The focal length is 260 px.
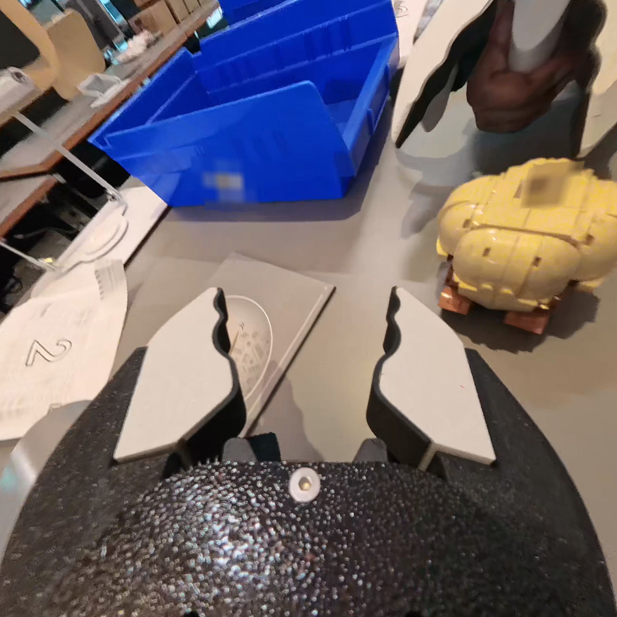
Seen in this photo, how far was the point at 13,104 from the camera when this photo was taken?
29.9cm

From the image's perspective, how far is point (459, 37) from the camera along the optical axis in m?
0.14

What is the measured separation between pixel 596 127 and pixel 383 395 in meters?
0.15

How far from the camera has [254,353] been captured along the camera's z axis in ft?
0.66

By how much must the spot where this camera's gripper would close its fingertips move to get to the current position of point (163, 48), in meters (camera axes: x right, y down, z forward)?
(-0.860, -1.531, 1.389)

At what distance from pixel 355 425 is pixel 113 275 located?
0.941 feet

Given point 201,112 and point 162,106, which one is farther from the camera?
point 162,106

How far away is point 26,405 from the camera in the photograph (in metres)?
0.24

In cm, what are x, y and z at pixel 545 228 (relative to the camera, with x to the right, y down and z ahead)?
(9.9, -3.4, 10.8)

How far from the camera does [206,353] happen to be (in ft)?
0.28

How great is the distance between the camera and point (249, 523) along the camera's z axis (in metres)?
0.04

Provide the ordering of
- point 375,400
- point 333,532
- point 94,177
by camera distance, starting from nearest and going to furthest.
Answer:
point 333,532, point 375,400, point 94,177

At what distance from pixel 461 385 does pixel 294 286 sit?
16.3 centimetres

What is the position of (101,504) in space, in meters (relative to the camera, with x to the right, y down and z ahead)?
(-0.040, 0.038, 0.050)

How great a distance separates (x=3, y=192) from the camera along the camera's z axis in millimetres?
1299

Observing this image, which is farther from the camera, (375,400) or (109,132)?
(109,132)

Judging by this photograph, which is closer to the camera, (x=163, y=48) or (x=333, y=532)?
(x=333, y=532)

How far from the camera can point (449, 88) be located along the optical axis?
7.02 inches

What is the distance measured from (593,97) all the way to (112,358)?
370mm

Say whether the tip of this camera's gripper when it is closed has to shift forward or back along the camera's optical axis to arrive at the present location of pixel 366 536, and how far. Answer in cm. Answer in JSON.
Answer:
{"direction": "back", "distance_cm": 10.0}

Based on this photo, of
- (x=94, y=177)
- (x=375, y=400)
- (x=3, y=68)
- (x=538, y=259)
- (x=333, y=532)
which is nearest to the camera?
(x=333, y=532)

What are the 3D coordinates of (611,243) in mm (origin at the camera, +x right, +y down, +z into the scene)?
(121, -26, 103)

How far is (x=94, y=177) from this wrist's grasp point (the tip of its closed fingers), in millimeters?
438

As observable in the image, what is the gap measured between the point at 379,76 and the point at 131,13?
9.321 feet

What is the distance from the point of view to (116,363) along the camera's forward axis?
0.815 feet

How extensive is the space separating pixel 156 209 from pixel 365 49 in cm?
33.3

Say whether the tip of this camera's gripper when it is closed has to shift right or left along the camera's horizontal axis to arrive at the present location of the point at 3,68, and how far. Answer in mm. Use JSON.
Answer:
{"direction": "left", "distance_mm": 345}
